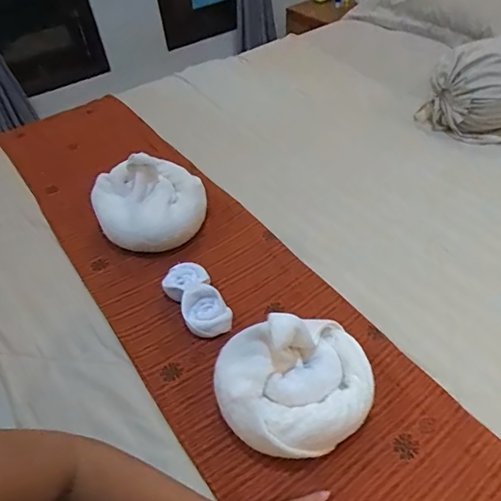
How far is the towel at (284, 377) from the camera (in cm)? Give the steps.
Endpoints: (213, 385), (375, 385)
Real size ≈ 20.9 cm
Size in the image = 375 − 213 = 162 px
Focal length ≈ 450 px
Depth = focal length × real size / size in the image = 450 × 20.9 / 162 = 58.1 cm
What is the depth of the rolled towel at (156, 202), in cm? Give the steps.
Endpoints: (90, 201), (207, 201)
Real size ≈ 22.1 cm
Size in the image = 207 − 90 = 117 px
Depth = focal length × real size / size in the image = 450 × 22.1 / 117 = 85.0 cm
